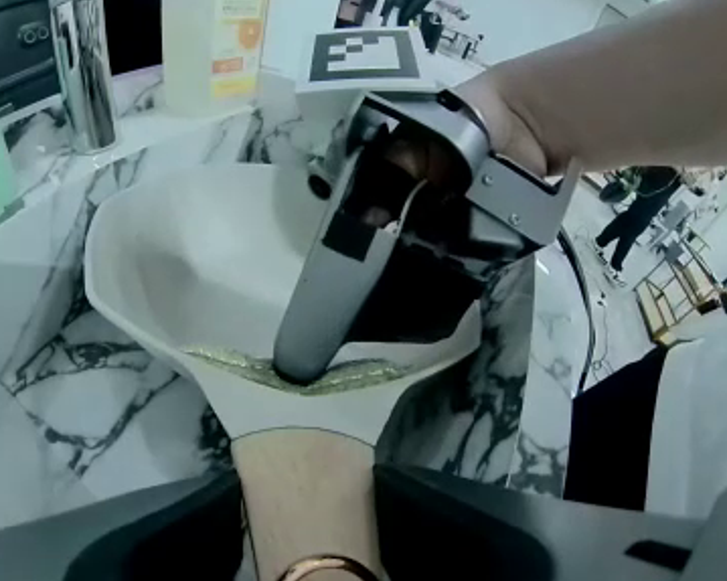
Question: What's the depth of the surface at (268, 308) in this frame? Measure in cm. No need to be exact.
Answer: 30 cm

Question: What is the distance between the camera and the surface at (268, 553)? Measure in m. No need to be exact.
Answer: 0.07 m

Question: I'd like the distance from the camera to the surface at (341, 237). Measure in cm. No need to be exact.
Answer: 13 cm

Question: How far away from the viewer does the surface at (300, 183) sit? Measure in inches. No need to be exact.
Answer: 14 in

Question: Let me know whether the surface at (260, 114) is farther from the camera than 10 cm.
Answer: yes

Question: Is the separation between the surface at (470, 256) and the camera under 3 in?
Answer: no

